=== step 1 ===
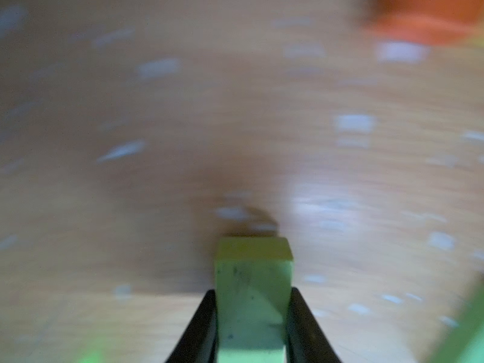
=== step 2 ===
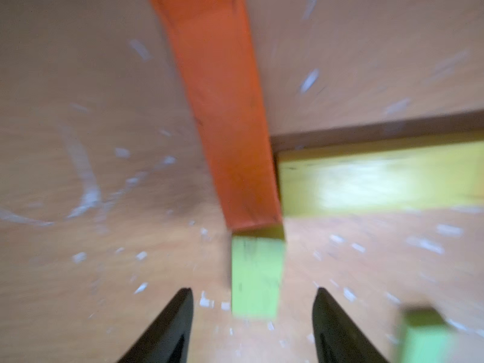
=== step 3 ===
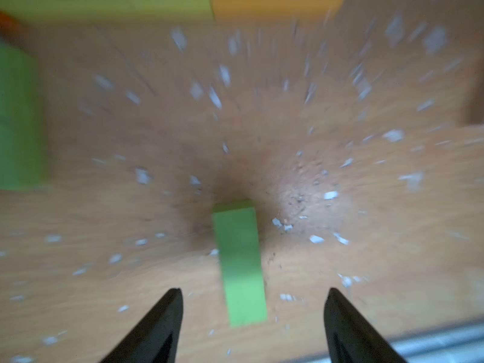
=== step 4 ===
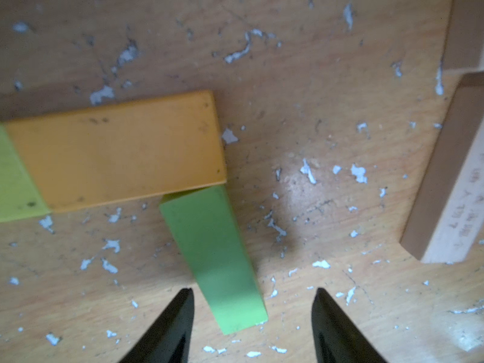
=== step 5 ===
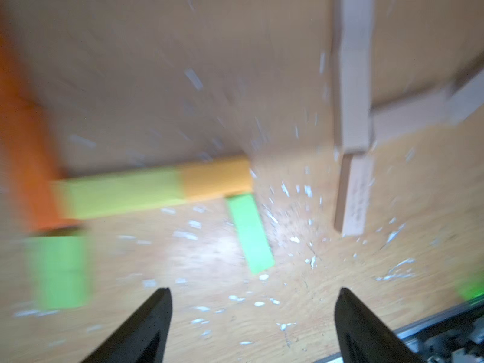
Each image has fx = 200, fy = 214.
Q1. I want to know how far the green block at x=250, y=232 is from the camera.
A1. 194 mm.

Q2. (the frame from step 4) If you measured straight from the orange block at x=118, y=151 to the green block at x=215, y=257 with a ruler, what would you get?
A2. 52 mm.

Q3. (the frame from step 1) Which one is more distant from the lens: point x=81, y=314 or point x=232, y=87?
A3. Point x=81, y=314.

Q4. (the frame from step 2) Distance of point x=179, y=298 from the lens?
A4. 86 mm.

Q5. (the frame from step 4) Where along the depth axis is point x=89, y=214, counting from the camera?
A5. 87 mm.

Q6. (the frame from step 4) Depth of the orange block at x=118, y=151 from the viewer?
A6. 68 mm.

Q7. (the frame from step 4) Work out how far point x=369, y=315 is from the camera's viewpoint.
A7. 130 mm.

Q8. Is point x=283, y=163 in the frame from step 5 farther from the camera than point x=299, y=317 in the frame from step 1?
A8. Yes.

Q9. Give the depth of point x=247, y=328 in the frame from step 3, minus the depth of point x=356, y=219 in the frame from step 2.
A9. 29 mm.

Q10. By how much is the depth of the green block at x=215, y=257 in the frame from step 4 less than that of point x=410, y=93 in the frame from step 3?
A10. 25 mm.

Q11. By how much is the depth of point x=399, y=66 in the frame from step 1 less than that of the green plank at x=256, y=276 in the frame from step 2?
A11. 49 mm.

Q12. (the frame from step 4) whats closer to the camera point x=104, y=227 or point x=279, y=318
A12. Point x=104, y=227.

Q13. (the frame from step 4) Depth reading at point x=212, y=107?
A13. 65 mm.

